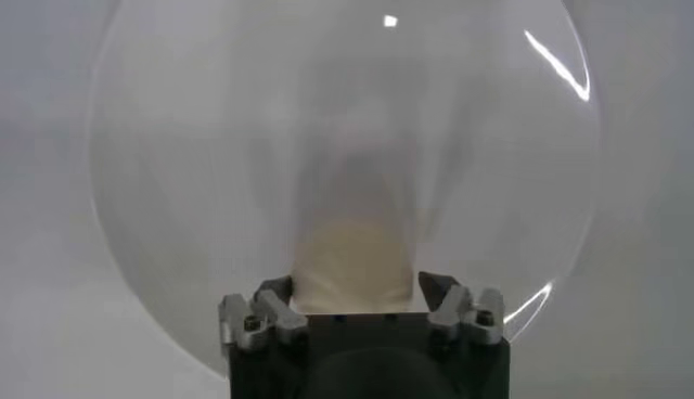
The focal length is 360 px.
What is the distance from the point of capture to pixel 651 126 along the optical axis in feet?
0.89

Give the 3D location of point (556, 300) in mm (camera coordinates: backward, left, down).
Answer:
(-271, -159, 72)

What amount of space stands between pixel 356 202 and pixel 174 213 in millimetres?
117

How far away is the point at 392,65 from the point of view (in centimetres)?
23.8

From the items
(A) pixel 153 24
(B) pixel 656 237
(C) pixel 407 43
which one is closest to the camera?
(A) pixel 153 24

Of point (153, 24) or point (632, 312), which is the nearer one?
point (153, 24)

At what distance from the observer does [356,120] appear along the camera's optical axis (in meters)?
0.24

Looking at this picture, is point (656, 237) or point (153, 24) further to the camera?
point (656, 237)

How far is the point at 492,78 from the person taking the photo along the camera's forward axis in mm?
244

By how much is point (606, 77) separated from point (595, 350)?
8.26 inches

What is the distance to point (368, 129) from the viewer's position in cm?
24.1

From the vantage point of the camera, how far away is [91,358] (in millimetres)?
231

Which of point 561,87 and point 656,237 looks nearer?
point 561,87

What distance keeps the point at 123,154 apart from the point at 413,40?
0.20 meters

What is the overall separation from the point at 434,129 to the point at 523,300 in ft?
0.46

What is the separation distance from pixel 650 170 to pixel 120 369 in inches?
16.07

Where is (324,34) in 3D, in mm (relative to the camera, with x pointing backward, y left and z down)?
(-229, 16, -111)

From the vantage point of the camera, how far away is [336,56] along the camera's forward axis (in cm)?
23.3

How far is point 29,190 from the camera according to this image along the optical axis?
22.0 cm

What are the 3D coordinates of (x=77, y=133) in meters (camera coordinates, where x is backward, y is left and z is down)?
(-0.221, 0.170, -0.045)

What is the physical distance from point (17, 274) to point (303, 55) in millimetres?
227

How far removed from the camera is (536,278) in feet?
0.84

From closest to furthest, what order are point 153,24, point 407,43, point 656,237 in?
point 153,24 → point 407,43 → point 656,237
